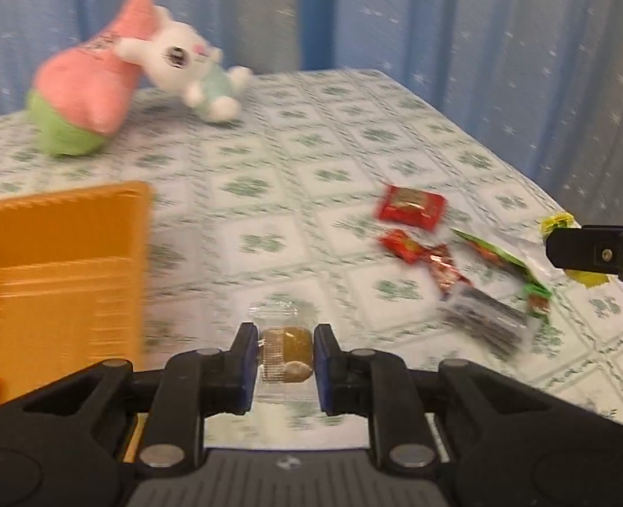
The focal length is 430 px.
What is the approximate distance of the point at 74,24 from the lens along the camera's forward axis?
72.8 cm

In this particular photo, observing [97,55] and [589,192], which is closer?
[97,55]

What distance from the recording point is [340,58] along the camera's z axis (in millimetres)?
831

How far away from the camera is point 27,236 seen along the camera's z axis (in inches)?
13.34

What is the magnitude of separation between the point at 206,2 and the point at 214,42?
88 millimetres

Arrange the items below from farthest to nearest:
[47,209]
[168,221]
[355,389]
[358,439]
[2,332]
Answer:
1. [168,221]
2. [47,209]
3. [2,332]
4. [358,439]
5. [355,389]

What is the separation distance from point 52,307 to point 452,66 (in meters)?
0.890

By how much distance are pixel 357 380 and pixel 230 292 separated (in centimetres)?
26.7

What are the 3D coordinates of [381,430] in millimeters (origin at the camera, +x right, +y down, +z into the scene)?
(13, 31, 71)

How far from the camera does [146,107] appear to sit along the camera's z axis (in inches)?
24.72

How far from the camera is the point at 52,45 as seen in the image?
730 mm

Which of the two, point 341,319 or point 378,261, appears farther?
point 378,261

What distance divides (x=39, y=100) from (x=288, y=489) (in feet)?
1.850

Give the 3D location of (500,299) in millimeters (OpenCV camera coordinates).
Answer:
(172, 43, 363)

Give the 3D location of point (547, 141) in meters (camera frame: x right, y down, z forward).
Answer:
(0.625, -0.284, 0.977)

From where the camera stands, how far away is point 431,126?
60.2 cm

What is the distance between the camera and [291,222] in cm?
42.3

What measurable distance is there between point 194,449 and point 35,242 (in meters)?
0.372

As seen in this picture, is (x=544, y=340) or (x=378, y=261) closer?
(x=544, y=340)

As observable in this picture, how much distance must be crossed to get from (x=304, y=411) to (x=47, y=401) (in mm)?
225

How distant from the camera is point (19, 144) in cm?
53.0

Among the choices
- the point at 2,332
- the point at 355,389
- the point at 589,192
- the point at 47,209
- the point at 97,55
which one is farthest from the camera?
the point at 589,192

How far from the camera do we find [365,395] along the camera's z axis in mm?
98
